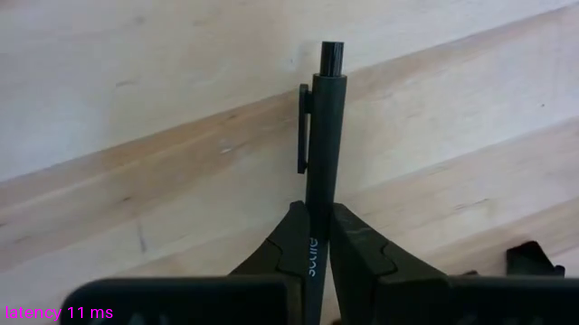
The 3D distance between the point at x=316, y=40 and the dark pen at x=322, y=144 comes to three centimetres.
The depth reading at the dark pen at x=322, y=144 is nine centimetres.
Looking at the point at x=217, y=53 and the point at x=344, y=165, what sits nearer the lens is the point at x=217, y=53.
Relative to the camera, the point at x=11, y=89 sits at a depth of eight centimetres.
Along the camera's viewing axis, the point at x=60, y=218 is ten centimetres out.
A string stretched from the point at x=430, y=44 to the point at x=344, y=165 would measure five centimetres.
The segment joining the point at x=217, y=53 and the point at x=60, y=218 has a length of eight centimetres.
